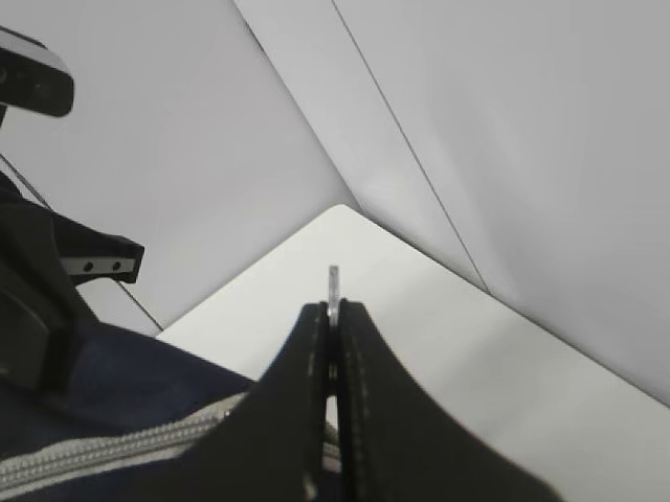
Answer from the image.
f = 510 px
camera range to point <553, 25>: 7.1 inches
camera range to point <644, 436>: 10.6 inches
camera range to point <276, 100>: 30.6 inches
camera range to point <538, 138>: 9.2 inches
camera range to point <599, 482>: 10.4 inches
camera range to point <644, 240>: 8.3 inches
